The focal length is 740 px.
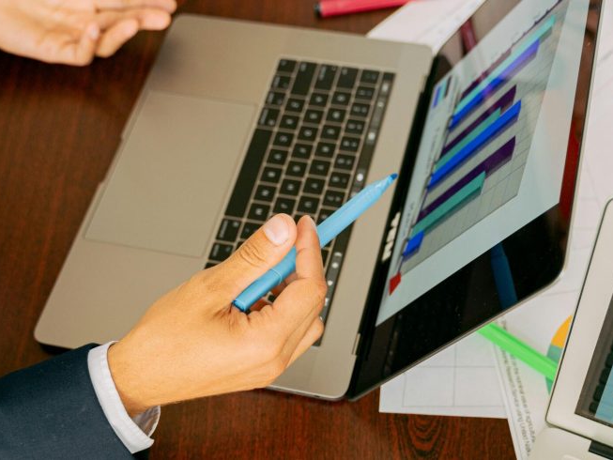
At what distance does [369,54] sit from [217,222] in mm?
289

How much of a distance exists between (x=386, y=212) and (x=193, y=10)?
430mm

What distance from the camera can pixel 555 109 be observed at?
0.58 metres

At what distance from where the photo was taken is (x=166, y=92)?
0.92 metres

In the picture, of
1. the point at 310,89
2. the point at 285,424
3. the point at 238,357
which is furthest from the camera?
the point at 310,89

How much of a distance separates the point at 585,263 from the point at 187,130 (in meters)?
0.47

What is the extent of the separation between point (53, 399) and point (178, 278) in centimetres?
20

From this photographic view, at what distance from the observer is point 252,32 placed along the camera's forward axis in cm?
95

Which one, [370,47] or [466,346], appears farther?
[370,47]

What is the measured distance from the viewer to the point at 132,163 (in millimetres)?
856

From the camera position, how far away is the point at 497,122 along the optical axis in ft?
2.22

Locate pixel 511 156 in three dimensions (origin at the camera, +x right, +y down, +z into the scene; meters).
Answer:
(0.17, -0.06, 0.62)

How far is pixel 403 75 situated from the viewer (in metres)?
0.88

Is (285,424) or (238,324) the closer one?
(238,324)

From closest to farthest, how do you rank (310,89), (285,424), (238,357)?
(238,357) < (285,424) < (310,89)

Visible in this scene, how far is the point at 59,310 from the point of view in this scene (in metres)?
0.75

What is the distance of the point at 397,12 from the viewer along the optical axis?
953mm

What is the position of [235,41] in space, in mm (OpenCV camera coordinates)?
(-92, -242, 949)

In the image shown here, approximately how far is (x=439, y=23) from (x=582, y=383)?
54 cm

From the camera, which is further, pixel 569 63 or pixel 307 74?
pixel 307 74

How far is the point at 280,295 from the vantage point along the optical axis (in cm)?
57

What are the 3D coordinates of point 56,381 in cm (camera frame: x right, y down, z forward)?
(-21, 13, 62)

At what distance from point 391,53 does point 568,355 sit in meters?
0.48
